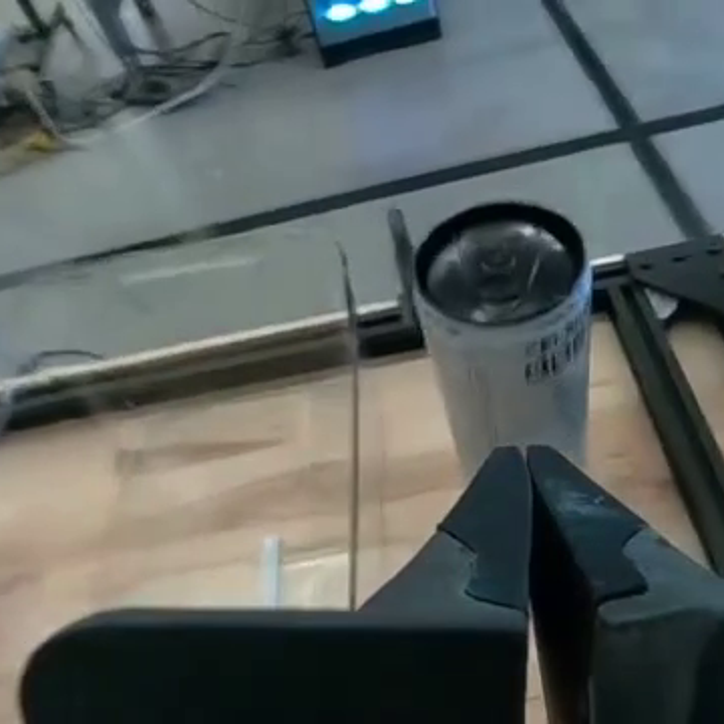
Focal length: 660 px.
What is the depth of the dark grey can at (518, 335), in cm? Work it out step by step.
Physical span ≈ 5.2 cm
Edges: (427, 345), (591, 328)
Apparent span = √((591 - 427)² + (345 - 328)²) = 165 px
Distance from the camera = focal length · physical span / apparent span = 660 · 5.2 / 165 = 20.8 cm
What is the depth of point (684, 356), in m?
0.356
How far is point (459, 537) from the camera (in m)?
0.073
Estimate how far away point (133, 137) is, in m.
2.302
